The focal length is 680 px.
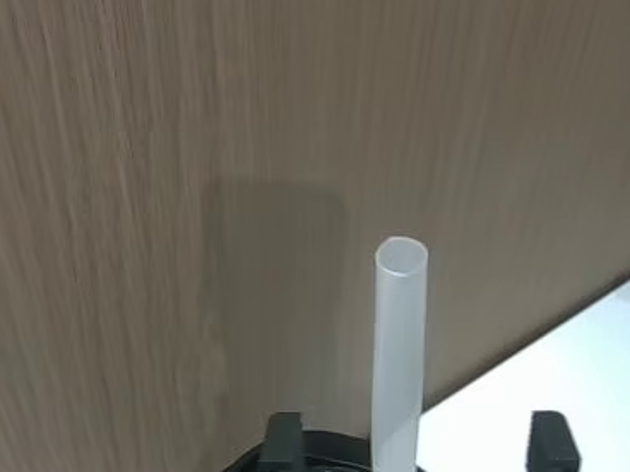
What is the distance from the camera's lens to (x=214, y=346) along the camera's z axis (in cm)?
23.9

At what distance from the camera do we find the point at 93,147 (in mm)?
177

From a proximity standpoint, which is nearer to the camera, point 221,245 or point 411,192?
point 221,245

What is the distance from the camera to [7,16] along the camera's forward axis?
0.500 ft

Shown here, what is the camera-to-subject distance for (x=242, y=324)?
0.796 ft

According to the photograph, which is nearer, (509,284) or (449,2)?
(449,2)

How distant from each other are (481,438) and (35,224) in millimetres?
260

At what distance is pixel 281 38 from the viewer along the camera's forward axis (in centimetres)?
19.7

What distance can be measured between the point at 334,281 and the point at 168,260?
77 mm

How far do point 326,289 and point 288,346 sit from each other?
0.088ft

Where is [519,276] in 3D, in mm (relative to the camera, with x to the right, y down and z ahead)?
(116, 22, 371)

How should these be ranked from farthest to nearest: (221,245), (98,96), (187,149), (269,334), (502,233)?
1. (502,233)
2. (269,334)
3. (221,245)
4. (187,149)
5. (98,96)

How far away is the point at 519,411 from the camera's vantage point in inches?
14.47

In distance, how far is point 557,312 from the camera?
43.6cm

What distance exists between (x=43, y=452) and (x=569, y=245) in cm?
30.5

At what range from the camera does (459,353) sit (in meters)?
0.37

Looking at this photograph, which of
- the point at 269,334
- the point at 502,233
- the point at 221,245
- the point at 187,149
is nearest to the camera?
the point at 187,149

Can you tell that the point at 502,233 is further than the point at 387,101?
Yes

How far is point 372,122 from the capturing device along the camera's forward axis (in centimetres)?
23.7

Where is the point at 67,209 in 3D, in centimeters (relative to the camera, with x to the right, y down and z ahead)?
(-6.2, -0.6, 18.1)

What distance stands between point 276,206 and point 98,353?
0.234 ft

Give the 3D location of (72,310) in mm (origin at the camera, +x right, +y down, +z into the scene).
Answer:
(-67, 21, 195)

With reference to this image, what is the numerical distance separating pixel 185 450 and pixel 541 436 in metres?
0.14
